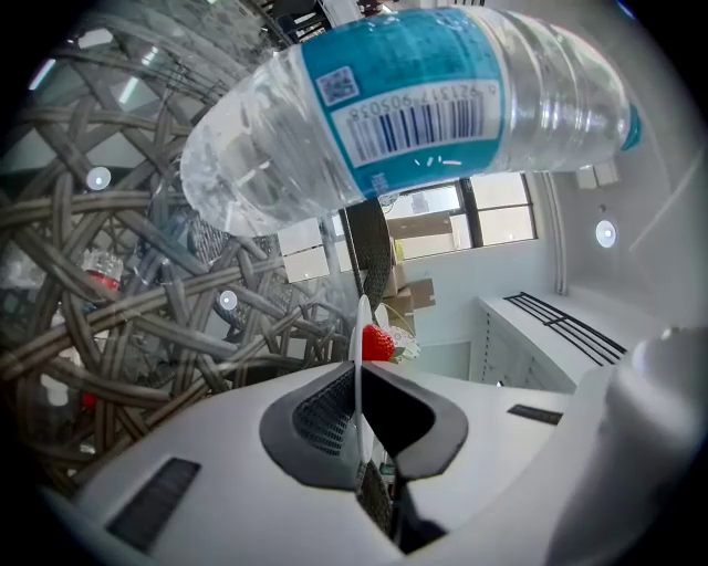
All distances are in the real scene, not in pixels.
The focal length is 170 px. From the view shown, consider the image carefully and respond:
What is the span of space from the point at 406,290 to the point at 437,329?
56.43 inches

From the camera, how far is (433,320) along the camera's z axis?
373.8 centimetres

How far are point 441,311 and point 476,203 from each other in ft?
8.87

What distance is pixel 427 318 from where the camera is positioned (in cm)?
376.4

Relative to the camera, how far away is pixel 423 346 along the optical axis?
3.93 m

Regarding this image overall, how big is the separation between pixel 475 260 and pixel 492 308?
1189 millimetres

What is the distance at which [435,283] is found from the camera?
11.832ft

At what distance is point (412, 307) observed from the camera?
3.25 metres

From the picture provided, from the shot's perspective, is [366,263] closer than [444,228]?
Yes

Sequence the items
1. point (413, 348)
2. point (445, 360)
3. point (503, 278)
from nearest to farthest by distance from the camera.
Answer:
point (413, 348) → point (503, 278) → point (445, 360)

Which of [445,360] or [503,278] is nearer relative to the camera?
[503,278]

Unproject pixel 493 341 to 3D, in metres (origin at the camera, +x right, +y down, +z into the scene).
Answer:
(3.099, 1.336, 2.995)

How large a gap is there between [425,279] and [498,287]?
72.14 inches

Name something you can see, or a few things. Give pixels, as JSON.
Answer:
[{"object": "strawberry", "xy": [376, 344]}]

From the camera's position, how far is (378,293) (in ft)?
1.80

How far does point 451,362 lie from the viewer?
3828 millimetres

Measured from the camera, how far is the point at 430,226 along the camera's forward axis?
3488mm

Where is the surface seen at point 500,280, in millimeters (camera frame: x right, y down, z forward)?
(3363, -33, 3160)
